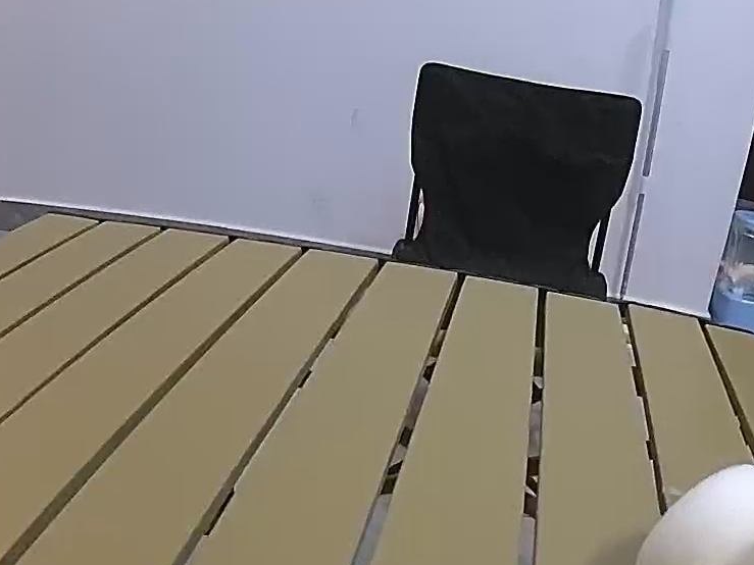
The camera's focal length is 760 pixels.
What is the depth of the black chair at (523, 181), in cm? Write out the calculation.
Real size ≈ 34.5 cm
Opposite edges: (412, 162), (620, 198)
Apparent size = sqrt((620 - 412)^2 + (198 - 162)^2) = 211 px
Distance = focal length * real size / apparent size = 760 * 34.5 / 211 = 124.3 cm
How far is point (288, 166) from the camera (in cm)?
172.0
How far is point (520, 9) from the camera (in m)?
1.49
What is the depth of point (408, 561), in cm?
27.4
